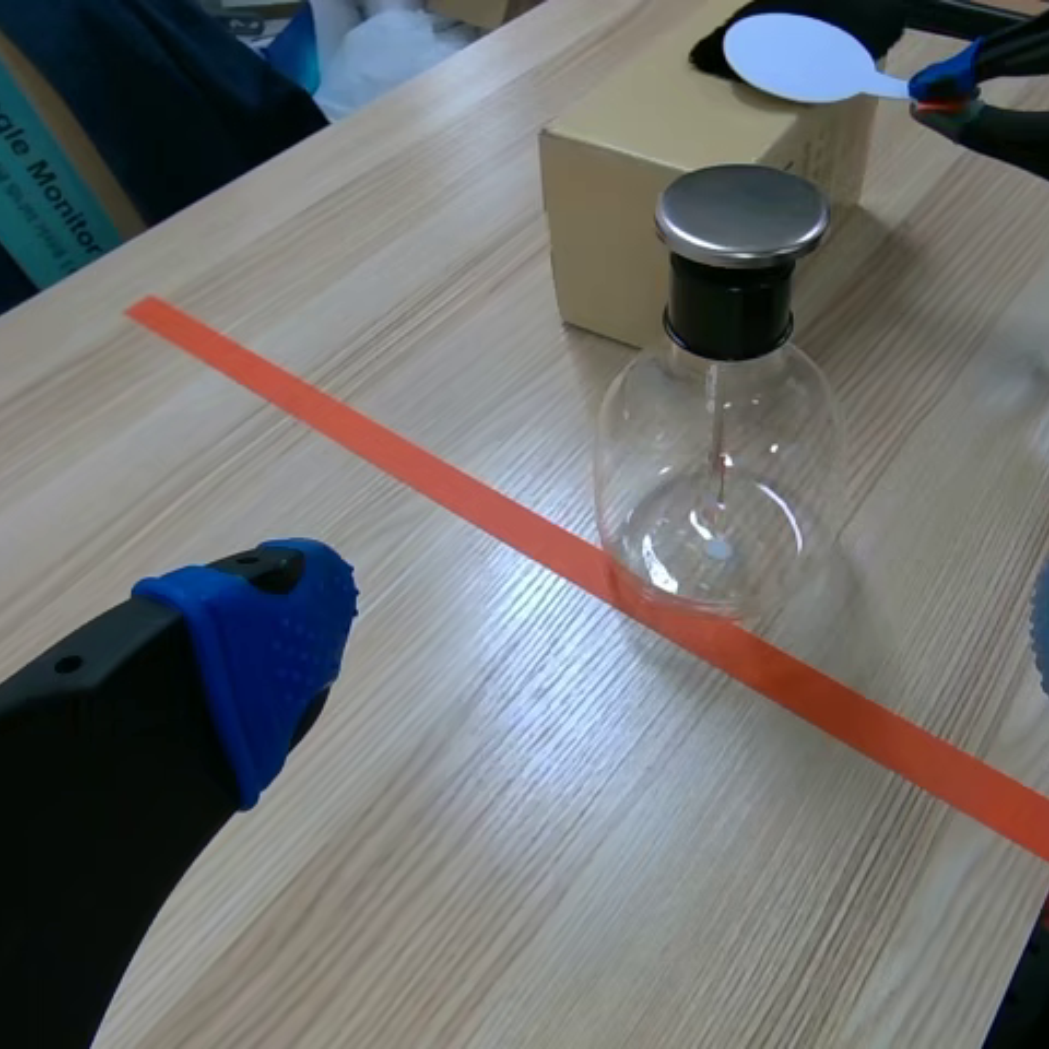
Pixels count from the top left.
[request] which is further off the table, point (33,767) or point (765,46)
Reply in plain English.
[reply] Point (33,767) is higher.
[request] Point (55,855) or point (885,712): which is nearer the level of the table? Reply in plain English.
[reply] It's point (885,712).
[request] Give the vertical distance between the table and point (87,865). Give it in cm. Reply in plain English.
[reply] It's 21.8 centimetres up.
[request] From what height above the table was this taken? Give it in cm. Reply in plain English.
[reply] The camera is at 28.9 centimetres.
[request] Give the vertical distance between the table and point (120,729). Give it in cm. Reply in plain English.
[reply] Its height is 22.3 centimetres.
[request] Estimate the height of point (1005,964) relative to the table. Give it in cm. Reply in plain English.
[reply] Its height is 0.0 centimetres.
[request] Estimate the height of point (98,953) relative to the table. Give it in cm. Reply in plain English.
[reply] Its height is 21.2 centimetres.
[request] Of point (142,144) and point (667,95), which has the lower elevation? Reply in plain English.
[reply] It's point (142,144).
